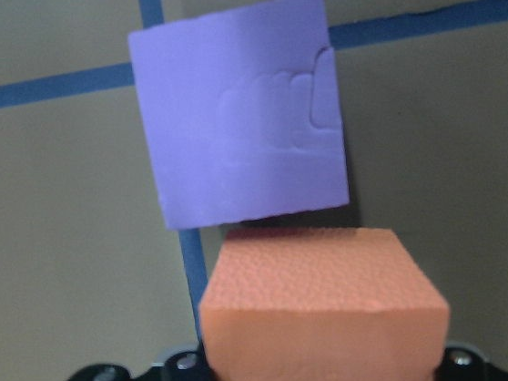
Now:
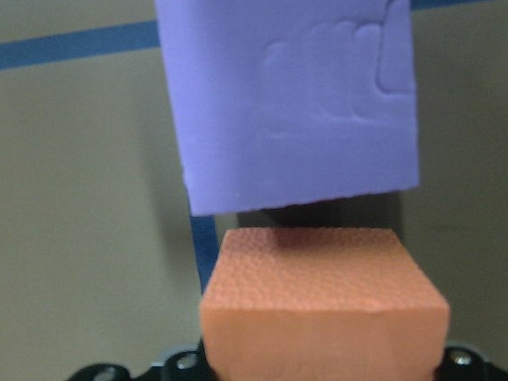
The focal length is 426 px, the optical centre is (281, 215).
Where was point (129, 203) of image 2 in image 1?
[125, 217]
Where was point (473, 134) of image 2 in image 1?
[423, 152]
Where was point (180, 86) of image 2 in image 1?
[153, 126]
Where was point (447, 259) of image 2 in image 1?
hidden
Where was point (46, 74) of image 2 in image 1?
[53, 108]
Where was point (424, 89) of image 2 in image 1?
[378, 113]
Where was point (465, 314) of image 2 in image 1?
hidden
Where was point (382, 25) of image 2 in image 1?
[313, 74]
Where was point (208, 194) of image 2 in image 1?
[178, 213]
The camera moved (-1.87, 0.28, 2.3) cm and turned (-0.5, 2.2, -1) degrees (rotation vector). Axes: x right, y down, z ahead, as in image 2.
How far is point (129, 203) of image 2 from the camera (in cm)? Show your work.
Match in image 1: (125, 217)
Lens distortion: small
Without the rotation = (125, 217) rotated by (0.5, -2.2, 1) degrees = (106, 210)
Disparity in x = 106 − 129 = -23 px
Pixels from centre = 106 − 281 = -175 px
Depth = (focal length × move right − pixels from centre × move ahead) ÷ disparity = (426 × (-1.87) − (-175) × 2.3) ÷ (-23) = (-796.62 − (-402.5)) ÷ (-23) = -394.12 ÷ (-23) = 17.1 cm
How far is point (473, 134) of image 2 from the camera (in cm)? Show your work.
Match in image 1: (423, 152)
Lens distortion: small
Without the rotation = (423, 152) rotated by (0.5, -2.2, 1) degrees = (406, 151)
Disparity in x = 406 − 473 = -67 px
Pixels from centre = 406 − 281 = 125 px
Depth = (focal length × move right − pixels from centre × move ahead) ÷ disparity = (426 × (-1.87) − 125 × 2.3) ÷ (-67) = (-796.62 − 287.5) ÷ (-67) = -1084.12 ÷ (-67) = 16.2 cm
